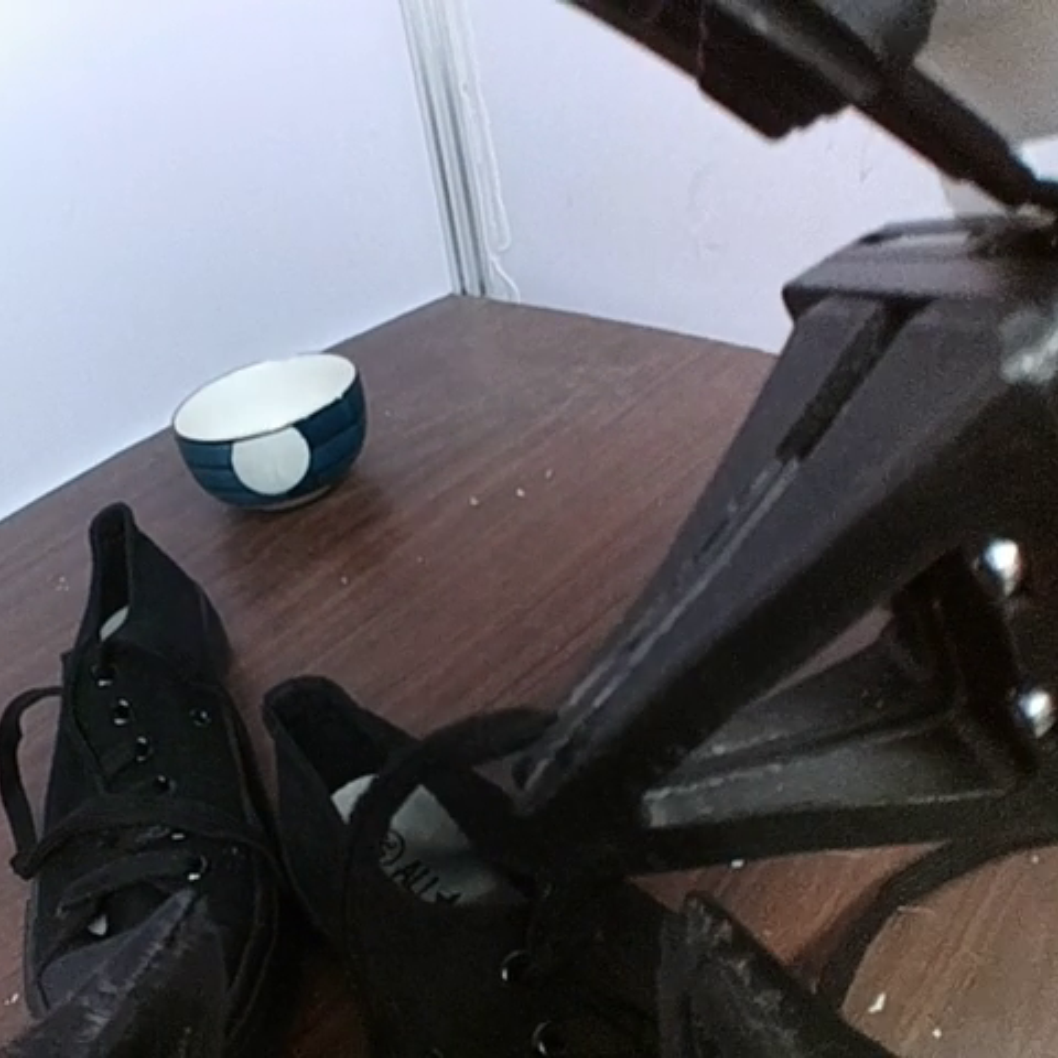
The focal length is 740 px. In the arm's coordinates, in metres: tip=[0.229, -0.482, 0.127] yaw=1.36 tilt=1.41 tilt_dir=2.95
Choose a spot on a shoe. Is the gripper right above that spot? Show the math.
Shoe: at (153, 814)
Where the gripper would land: below the image
Offset right in the image ~ -0.094 m
Offset up in the image ~ 0.073 m
Image right, in the arm's axes = (cos(yaw), sin(yaw)) = (cos(1.36), sin(1.36)) = (0.209, 0.978)
Image up, in the arm's axes = (-sin(yaw), cos(yaw)) = (-0.978, 0.209)
Move = offset right * image right + offset up * image up = -0.094 * (0.209, 0.978) + 0.073 * (-0.978, 0.209) = (-0.091, -0.077) m
New position = tip + move = (0.229, -0.482) + (-0.091, -0.077) = (0.138, -0.559) m
Length of the move = sqrt((-0.091)**2 + (-0.077)**2) = 0.119 m
Lined up (within 0.02 m)? 0.119 >= 0.02, so no
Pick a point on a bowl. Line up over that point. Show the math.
Bowl: at (270, 435)
Where the gripper would land: below the image
Offset right in the image ~ -0.095 m
Offset up in the image ~ 0.291 m
Image right, in the arm's axes = (cos(yaw), sin(yaw)) = (cos(1.36), sin(1.36)) = (0.209, 0.978)
Image up, in the arm's axes = (-sin(yaw), cos(yaw)) = (-0.978, 0.209)
Move = offset right * image right + offset up * image up = -0.095 * (0.209, 0.978) + 0.291 * (-0.978, 0.209) = (-0.304, -0.032) m
New position = tip + move = (0.229, -0.482) + (-0.304, -0.032) = (-0.075, -0.514) m
Length of the move = sqrt((-0.304)**2 + (-0.032)**2) = 0.306 m
Lined up to begin with (within 0.02 m)? 0.306 >= 0.02, so no
